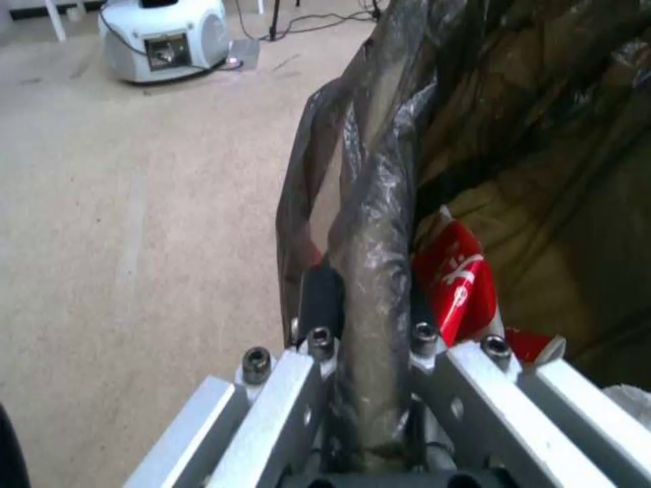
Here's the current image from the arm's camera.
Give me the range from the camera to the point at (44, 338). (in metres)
0.665 metres

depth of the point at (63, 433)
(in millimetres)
551 millimetres

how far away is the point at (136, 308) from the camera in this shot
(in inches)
27.8 inches

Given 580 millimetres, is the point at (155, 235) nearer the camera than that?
no

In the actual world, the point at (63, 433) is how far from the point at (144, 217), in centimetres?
45.8 centimetres

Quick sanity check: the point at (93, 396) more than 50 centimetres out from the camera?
yes

